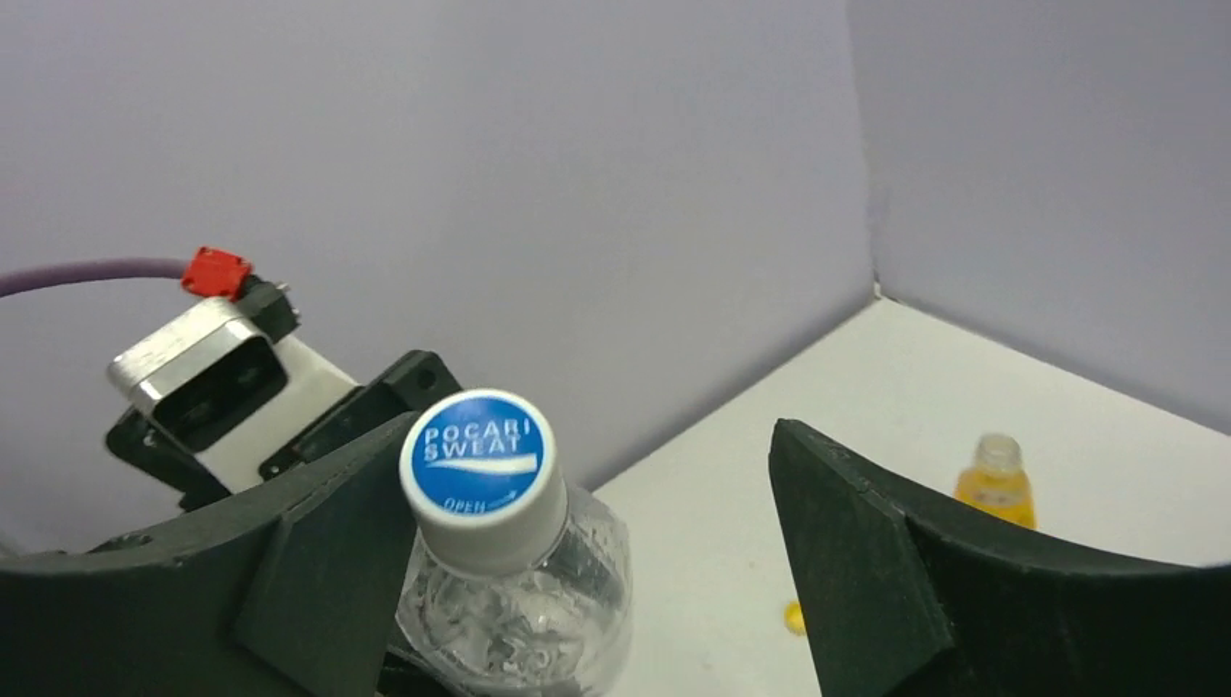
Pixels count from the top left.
To pick up the bluish label located at x=476, y=458, how wide is it across?
Approximately 2.4 cm
Could you work out the distance between the bottle located at x=514, y=606 and the bluish label located at x=476, y=458?
Approximately 8.0 cm
